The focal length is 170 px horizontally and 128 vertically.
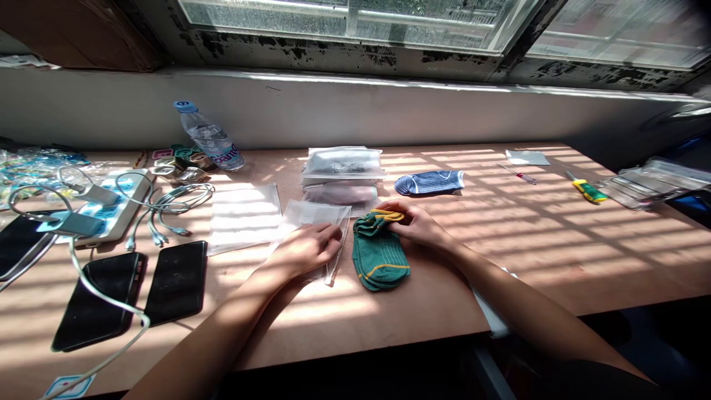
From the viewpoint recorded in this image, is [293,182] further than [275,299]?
Yes

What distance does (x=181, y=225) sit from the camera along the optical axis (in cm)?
36.3

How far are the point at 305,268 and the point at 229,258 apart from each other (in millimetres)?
162

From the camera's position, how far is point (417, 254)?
1.133ft

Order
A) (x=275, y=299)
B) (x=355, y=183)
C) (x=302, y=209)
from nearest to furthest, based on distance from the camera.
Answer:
(x=275, y=299), (x=302, y=209), (x=355, y=183)

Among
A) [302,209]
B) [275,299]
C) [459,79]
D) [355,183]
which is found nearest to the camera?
[275,299]

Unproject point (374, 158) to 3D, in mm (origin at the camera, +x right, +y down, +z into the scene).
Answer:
(48, -132, 416)

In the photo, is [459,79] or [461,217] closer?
[461,217]

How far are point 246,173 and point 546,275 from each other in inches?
28.99

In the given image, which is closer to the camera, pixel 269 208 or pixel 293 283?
pixel 293 283

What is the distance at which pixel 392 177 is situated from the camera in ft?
1.608

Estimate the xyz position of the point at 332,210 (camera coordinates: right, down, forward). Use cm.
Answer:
(-4.9, 2.9, 38.0)

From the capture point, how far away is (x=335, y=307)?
282 mm

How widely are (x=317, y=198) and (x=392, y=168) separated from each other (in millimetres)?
259

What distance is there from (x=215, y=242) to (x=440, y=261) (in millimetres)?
441

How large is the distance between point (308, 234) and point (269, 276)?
9.5cm

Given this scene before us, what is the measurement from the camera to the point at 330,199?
0.395m

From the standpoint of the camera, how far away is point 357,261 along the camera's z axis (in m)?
0.321

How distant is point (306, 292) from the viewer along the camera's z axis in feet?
0.966

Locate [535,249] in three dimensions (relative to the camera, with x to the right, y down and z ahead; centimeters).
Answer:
(38.6, 13.7, 37.2)

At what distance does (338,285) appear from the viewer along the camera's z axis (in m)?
0.305

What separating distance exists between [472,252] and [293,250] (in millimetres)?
292

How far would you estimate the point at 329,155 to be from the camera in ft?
1.352
